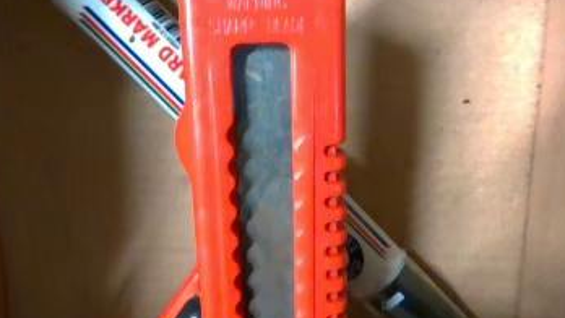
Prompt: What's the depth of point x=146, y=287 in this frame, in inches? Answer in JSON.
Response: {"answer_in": 5.2}

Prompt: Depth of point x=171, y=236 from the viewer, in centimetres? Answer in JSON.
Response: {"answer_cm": 13.1}

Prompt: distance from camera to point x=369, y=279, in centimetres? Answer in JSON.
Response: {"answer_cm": 11.8}

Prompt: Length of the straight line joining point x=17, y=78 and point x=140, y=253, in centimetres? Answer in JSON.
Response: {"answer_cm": 5.2}

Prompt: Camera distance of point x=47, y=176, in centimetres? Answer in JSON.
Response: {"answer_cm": 13.0}

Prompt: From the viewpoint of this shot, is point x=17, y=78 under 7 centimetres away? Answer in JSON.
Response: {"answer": false}

